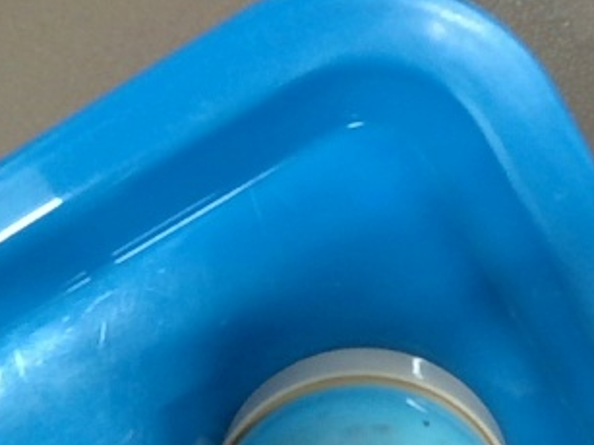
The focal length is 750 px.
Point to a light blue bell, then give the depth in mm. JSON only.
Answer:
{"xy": [372, 444], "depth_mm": 128}

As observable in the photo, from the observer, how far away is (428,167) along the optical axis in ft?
0.494

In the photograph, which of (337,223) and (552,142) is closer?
(552,142)

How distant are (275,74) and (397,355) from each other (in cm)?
6.5

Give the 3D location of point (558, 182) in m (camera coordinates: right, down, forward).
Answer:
(0.043, -0.007, 0.119)

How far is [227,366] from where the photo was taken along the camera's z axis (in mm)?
162

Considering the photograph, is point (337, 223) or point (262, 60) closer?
point (262, 60)

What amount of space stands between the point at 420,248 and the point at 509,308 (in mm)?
23

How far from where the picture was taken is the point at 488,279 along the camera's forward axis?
6.00 inches

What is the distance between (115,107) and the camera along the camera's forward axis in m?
0.125

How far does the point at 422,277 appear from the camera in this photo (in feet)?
0.507

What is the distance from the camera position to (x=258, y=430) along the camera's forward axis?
0.465 feet

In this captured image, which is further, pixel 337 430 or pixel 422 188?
pixel 422 188

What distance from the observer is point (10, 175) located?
0.422 ft

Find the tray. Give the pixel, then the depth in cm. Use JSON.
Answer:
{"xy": [395, 8], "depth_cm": 11.8}

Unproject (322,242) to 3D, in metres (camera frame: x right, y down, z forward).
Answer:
(0.006, 0.004, 0.156)

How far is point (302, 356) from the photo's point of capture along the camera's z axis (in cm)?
16.0
